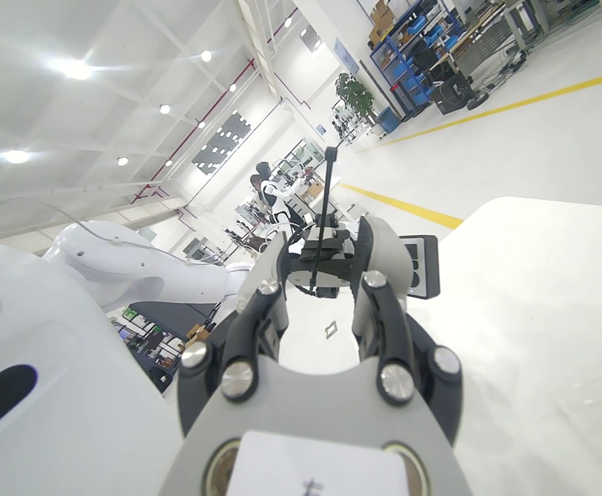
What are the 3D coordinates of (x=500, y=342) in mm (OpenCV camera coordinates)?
(319, 194, 370)

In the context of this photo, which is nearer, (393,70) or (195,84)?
(393,70)

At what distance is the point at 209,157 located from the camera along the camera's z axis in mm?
6433

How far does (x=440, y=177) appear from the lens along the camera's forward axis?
2204mm

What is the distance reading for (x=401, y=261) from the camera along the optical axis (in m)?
0.097

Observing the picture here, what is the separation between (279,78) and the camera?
6.238 metres

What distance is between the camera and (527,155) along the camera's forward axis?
61.62 inches

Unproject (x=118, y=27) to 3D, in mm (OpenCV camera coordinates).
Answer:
(-3257, -3337, 3376)

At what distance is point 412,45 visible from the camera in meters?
3.878

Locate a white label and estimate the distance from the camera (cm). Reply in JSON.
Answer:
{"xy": [301, 462], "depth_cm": 4.6}

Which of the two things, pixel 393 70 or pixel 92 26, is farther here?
pixel 393 70

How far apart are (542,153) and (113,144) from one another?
22.473 feet

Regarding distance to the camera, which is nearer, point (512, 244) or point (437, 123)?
point (512, 244)

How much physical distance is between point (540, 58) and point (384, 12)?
2.680 metres

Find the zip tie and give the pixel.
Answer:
(322, 211)

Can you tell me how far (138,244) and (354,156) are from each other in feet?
19.091

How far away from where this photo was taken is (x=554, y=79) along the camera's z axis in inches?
78.10

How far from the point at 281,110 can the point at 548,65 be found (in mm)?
5949

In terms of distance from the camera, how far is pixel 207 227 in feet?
21.213
